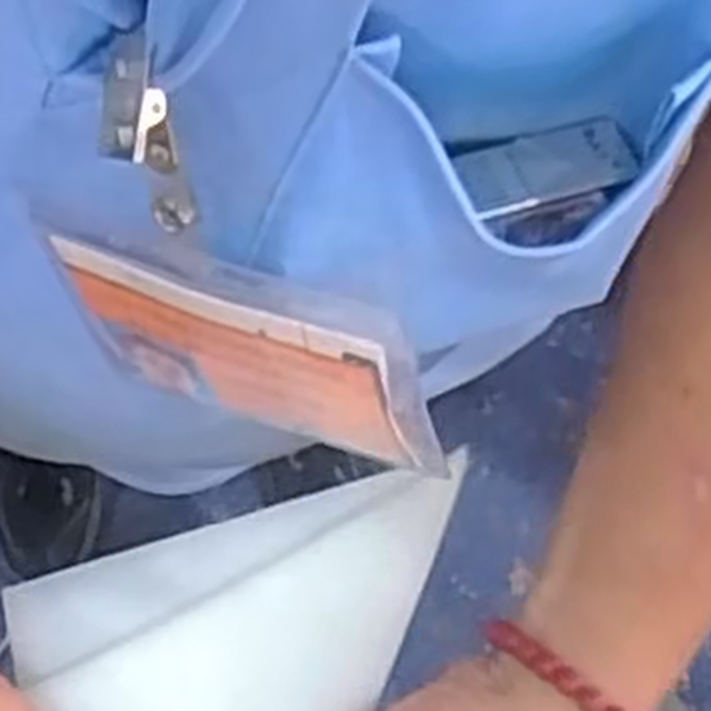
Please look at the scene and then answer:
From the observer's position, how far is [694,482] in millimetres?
397

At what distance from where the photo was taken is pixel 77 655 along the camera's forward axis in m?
0.431

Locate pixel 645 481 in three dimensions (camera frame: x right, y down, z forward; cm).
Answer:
(8.3, 3.6, 40.0)

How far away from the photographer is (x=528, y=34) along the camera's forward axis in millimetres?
272

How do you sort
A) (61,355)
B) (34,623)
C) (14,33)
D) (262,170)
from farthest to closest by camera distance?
1. (34,623)
2. (61,355)
3. (262,170)
4. (14,33)

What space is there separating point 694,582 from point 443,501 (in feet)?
0.301

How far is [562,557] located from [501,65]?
0.181 meters

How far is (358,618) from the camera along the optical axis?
1.456ft

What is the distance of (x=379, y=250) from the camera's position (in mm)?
301

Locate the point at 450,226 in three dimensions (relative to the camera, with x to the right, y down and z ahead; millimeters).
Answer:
(20, -28, 294)

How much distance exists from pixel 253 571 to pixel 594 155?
0.192 m

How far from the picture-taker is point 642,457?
1.315 ft

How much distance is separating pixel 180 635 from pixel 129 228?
0.183m

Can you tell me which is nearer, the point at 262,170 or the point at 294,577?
the point at 262,170

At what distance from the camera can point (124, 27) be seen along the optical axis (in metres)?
0.254

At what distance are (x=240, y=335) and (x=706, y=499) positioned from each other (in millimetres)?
161

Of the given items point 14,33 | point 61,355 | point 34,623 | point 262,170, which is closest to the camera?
point 14,33

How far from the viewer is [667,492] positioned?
398mm

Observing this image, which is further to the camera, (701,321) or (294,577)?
(294,577)

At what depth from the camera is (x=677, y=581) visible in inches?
15.61

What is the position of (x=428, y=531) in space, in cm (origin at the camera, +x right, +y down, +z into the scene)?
(2.4, 5.9, 45.5)

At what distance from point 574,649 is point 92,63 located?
22.5 cm
